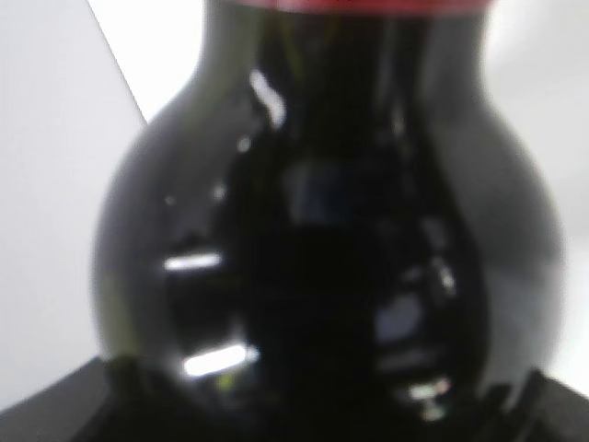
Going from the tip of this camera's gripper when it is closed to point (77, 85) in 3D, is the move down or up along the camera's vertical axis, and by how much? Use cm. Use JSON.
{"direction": "up", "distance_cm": 12.9}

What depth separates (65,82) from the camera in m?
0.355

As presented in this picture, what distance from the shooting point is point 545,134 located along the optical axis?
0.435 ft

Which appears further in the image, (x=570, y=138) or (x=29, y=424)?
(x=570, y=138)

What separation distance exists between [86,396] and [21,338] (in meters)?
0.264

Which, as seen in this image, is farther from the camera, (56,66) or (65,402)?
(56,66)

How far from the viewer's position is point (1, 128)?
0.324 m

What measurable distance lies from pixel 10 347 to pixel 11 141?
143mm

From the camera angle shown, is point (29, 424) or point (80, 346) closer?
point (29, 424)

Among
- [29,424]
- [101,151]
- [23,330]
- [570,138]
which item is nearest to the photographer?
[29,424]

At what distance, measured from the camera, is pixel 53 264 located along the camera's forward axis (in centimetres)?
31.5

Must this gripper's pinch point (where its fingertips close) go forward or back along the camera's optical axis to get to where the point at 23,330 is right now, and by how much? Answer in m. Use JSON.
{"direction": "forward", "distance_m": 0.171}

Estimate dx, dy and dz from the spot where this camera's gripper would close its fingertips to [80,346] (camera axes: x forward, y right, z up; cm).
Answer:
(18.4, -14.7, -6.0)

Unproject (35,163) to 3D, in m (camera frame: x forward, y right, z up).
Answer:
(0.332, -0.191, 0.032)

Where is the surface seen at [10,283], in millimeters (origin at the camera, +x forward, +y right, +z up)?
(296, -186, -49)

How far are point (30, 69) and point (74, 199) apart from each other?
10.6 cm

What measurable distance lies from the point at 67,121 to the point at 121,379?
323 millimetres

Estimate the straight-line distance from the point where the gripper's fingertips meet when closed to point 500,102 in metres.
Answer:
0.090

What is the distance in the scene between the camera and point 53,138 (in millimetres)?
342

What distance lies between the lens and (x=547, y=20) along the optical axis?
0.122m

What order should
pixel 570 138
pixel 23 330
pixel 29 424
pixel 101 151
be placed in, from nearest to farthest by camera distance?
pixel 29 424 → pixel 570 138 → pixel 23 330 → pixel 101 151

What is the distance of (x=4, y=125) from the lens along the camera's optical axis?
32.6 centimetres

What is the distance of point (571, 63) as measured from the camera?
0.397ft

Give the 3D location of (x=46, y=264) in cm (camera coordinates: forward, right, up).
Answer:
(31.2, -17.2, -3.9)

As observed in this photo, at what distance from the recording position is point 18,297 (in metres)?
0.295

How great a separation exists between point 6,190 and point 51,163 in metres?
0.035

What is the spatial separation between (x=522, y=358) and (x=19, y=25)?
402 mm
